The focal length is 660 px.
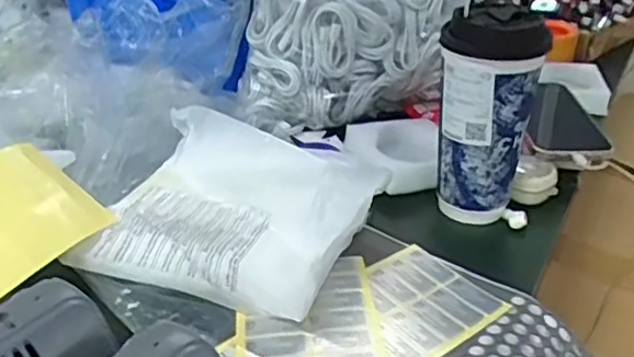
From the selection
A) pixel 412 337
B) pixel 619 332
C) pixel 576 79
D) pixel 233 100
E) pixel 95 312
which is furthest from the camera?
pixel 576 79

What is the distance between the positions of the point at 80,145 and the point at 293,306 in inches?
12.25

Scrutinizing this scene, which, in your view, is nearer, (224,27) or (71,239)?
(71,239)

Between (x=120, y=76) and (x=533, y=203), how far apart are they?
447 mm

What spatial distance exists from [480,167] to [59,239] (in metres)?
0.349

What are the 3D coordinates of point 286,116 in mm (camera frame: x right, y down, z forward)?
(-34, -69, 735)

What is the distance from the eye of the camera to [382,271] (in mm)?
536

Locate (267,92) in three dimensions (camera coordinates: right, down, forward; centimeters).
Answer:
(-5.5, -9.5, 72.3)

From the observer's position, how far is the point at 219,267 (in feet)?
1.604

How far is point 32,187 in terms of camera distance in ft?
1.717

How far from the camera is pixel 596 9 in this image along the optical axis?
40.77 inches

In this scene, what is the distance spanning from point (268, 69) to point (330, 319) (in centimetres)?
31.7

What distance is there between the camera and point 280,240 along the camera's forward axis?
504mm

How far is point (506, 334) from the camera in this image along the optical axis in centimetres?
47.5

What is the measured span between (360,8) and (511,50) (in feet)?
0.619

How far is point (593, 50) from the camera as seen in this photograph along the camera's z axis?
102.2cm

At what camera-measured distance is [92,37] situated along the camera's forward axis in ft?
2.251

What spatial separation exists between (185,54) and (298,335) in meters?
0.369

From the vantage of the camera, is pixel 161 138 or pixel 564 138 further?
pixel 564 138

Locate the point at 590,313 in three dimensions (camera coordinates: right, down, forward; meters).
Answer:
(0.266, 0.132, 0.641)

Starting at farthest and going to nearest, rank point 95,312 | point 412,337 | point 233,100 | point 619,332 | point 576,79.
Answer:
point 576,79, point 233,100, point 619,332, point 412,337, point 95,312

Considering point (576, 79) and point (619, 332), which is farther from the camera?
point (576, 79)

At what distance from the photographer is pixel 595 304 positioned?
645mm
